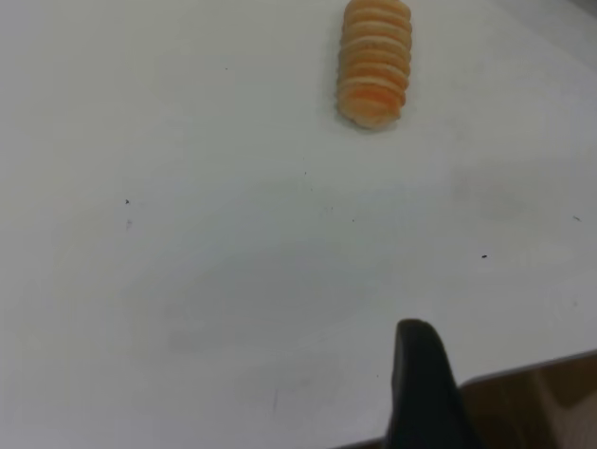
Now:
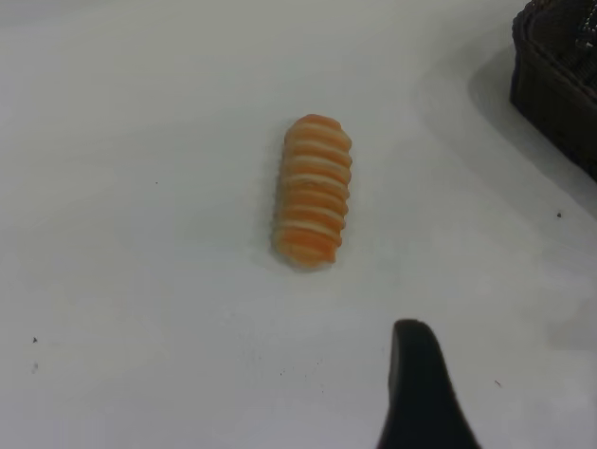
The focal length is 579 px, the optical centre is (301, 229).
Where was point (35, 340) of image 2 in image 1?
[127, 202]
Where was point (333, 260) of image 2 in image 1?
[397, 115]
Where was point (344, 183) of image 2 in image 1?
[405, 46]
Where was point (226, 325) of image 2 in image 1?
[297, 182]
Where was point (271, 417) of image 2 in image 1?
[345, 257]
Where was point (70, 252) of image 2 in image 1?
[153, 129]
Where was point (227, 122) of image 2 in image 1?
[289, 12]
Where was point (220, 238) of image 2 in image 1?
[287, 110]
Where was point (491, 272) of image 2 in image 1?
[564, 122]
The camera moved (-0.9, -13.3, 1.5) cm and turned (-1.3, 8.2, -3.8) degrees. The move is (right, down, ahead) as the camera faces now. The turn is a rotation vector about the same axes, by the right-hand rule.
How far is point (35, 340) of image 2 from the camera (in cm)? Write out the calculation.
In image 1: (127, 202)
Lens distortion: small
Corrected for the turn = (127, 202) rotated by (1.3, -8.2, 3.8) degrees = (34, 172)
Disparity in y = 172 - 340 = -168 px
Pixels from centre = 172 - 229 = -57 px
Depth = (focal length × move down - pixels from centre × move ahead) / disparity = (579 × (-13.3) - (-57) × 1.5) / (-168) = (-7700.7 - (-85.5)) / (-168) = -7615.2 / (-168) = 45.3 cm
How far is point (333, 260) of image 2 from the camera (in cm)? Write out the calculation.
In image 1: (397, 115)
Lens distortion: small
Corrected for the turn = (397, 115) rotated by (1.3, -8.2, 3.8) degrees = (321, 107)
Disparity in y = 107 - 260 = -153 px
Pixels from centre = 107 - 229 = -122 px
Depth = (focal length × move down - pixels from centre × move ahead) / disparity = (579 × (-13.3) - (-122) × 1.5) / (-153) = (-7700.7 - (-183)) / (-153) = -7517.7 / (-153) = 49.1 cm
